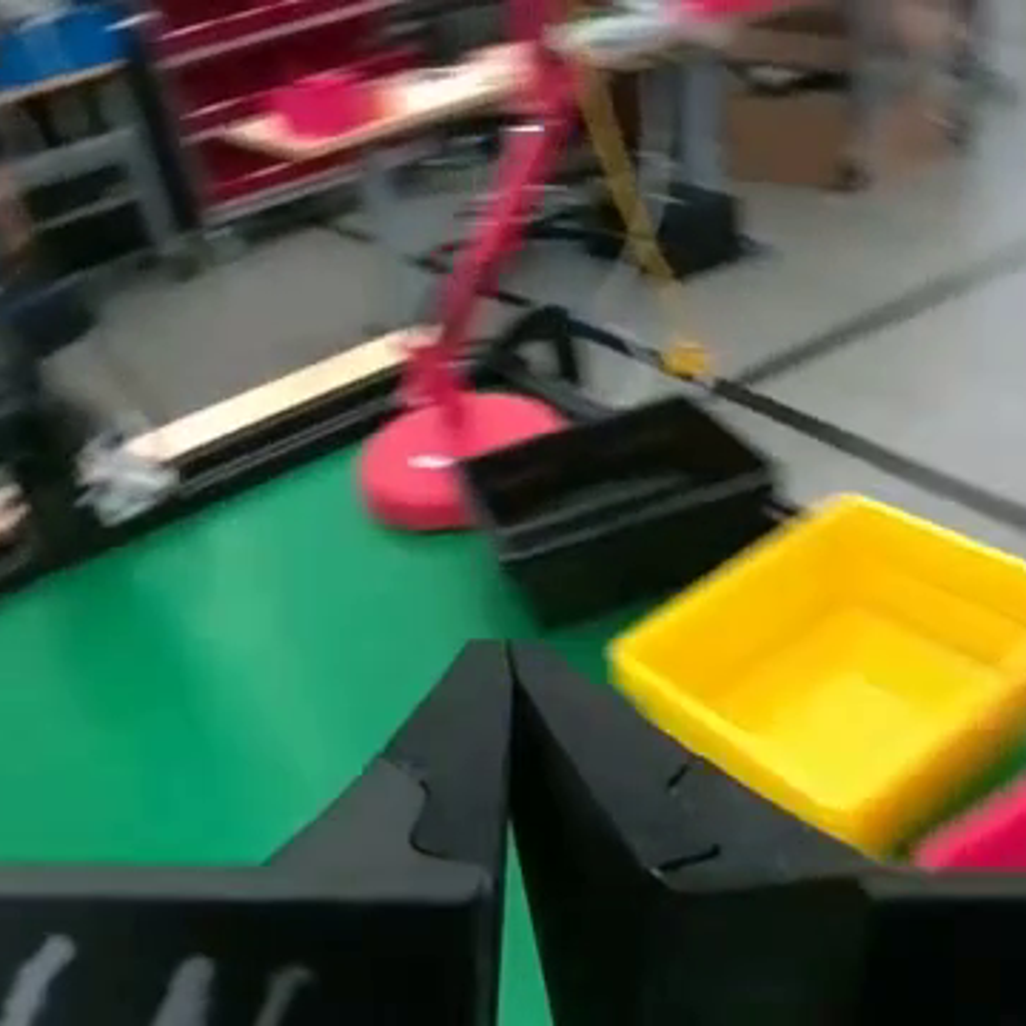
<question>Would a ruler show the black basket located at (594, 480) as wider than 7 centimeters? Yes or no?</question>
<answer>Yes.</answer>
<question>Which one is closer up, the black basket located at (594, 480) or the yellow basket located at (847, 668)?</question>
<answer>The yellow basket.</answer>
